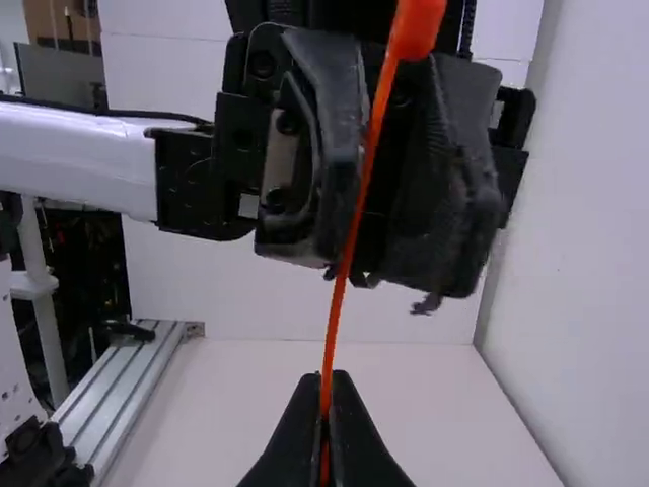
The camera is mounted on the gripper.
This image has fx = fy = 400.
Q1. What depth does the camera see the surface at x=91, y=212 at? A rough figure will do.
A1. 165 centimetres.

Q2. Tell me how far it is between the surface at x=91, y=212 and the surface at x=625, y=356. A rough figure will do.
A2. 180 centimetres.

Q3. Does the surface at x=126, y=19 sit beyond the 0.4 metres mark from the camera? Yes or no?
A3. Yes.

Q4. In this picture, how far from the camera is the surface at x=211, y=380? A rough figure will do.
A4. 75 centimetres.

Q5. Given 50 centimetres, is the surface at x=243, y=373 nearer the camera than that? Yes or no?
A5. No.

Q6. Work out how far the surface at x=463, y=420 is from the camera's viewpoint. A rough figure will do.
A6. 70 centimetres.

